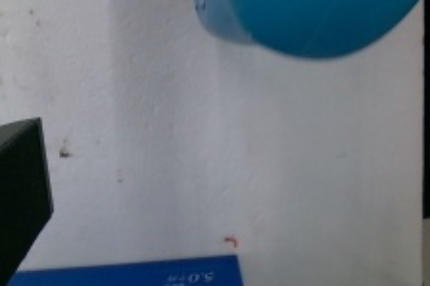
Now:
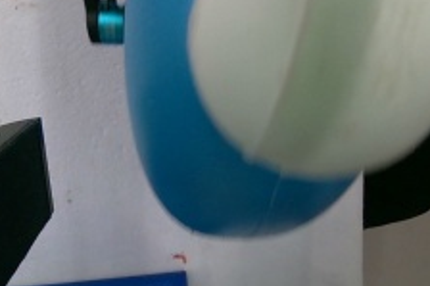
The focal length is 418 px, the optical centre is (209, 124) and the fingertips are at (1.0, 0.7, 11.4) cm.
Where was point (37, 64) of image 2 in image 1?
[89, 41]
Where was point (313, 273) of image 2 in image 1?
[368, 263]
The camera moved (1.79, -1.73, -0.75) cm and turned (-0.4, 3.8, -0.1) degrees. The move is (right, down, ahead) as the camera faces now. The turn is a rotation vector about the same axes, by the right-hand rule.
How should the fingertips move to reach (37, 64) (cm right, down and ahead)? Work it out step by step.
Same point in image 1: (89, 41)
Lens distortion: small
With the camera's turn undone = (89, 41) rotated by (0.4, -3.8, 0.1) degrees = (58, 36)
Parallax in y = 36 - 64 = -28 px
Pixels from centre = 36 - 124 = -88 px
Depth = (focal length * move down - pixels from centre * move ahead) / parallax = (418 * (-1.73) - (-88) * (-0.75)) / (-28) = (-723.14 - 66) / (-28) = -789.14 / (-28) = 28.2 cm
Right of the camera = (x - centre x) * depth / focal length = (37 - 209) * 28.2 / 418 = -11.6 cm
Down from the camera = (y - centre y) * depth / focal length = (64 - 124) * 28.2 / 418 = -4.0 cm
From the fingertips = (right, down, depth) - fingertips = (-11.6, -4.0, 28.2) - (1.0, 0.7, 11.4) = (-12.6, -4.7, 16.8) cm
Is that point where the fingertips would close? no
